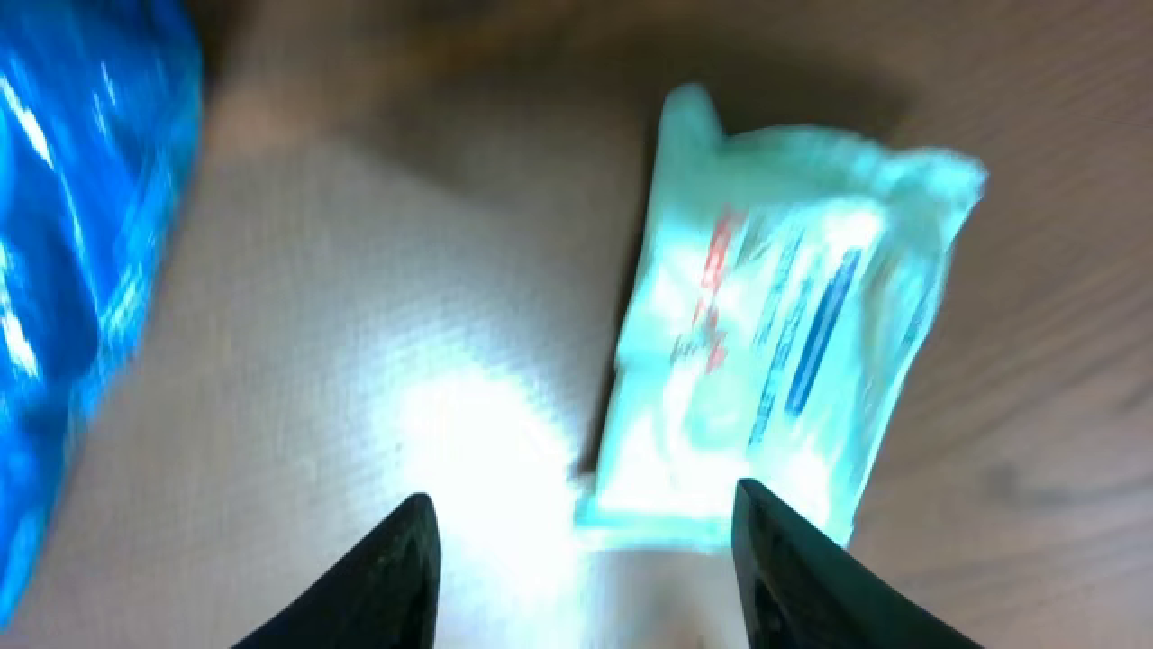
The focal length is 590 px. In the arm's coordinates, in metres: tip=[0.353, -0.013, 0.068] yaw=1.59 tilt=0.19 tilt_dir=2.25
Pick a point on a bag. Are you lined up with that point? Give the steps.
Bag: at (98, 54)
Going straight down, the gripper lands at: (532, 360)
Gap right in the picture ≈ -0.084 m
Gap up in the picture ≈ 0.077 m
Picture right, in the arm's axes = (cos(yaw), sin(yaw)) = (cos(1.59), sin(1.59)) = (-0.019, 1.000)
Picture up, in the arm's axes = (-sin(yaw), cos(yaw)) = (-1.000, -0.019)
Move = gap right * picture right + gap up * picture up = -0.084 * (-0.019, 1.000) + 0.077 * (-1.000, -0.019) = (-0.075, -0.085) m
Goal = tip + move = (0.353, -0.013) + (-0.075, -0.085) = (0.278, -0.098) m
Distance to move = sqrt((-0.075)^2 + (-0.085)^2) = 0.113 m
Lined up (within 0.02 m)? 0.113 >= 0.02, so no
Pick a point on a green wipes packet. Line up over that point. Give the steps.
Green wipes packet: at (802, 226)
Going straight down, the gripper lands at: (532, 360)
Gap right in the picture ≈ 0.067 m
Gap up in the picture ≈ 0.041 m
Picture right, in the arm's axes = (cos(yaw), sin(yaw)) = (cos(1.59), sin(1.59)) = (-0.019, 1.000)
Picture up, in the arm's axes = (-sin(yaw), cos(yaw)) = (-1.000, -0.019)
Move = gap right * picture right + gap up * picture up = 0.067 * (-0.019, 1.000) + 0.041 * (-1.000, -0.019) = (-0.042, 0.066) m
Goal = tip + move = (0.353, -0.013) + (-0.042, 0.066) = (0.311, 0.053) m
Distance to move = sqrt((-0.042)^2 + 0.066^2) = 0.078 m
Lined up already (within 0.02 m)? 0.078 >= 0.02, so no
